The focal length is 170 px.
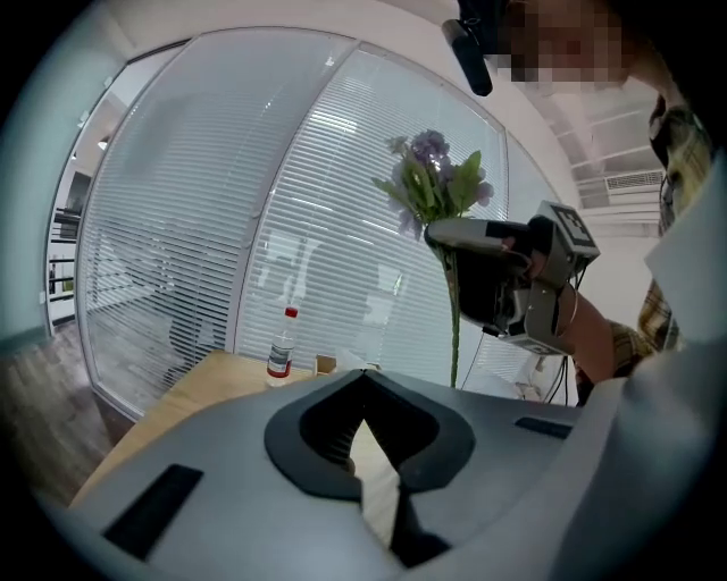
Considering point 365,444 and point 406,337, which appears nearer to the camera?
point 365,444

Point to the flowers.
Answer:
[437,188]

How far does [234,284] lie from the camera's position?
0.447m

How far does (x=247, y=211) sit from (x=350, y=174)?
14.35 inches

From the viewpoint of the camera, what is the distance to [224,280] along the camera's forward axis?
1.462 ft

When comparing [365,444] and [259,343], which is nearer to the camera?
[365,444]

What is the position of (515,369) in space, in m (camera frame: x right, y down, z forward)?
(1.061, 0.565, 0.906)

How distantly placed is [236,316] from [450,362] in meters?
0.885

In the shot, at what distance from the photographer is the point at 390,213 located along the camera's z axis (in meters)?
0.584

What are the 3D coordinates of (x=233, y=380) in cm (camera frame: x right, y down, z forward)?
(-34.3, 24.2, 35.5)

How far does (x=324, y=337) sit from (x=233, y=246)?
0.415m

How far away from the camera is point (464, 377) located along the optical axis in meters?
0.755

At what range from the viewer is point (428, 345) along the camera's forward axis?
2.230ft

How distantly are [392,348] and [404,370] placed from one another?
125 millimetres

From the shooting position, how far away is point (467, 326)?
72.8 cm

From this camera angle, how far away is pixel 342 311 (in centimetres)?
57.5

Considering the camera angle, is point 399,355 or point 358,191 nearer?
point 358,191

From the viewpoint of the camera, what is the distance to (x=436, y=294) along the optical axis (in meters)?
0.665
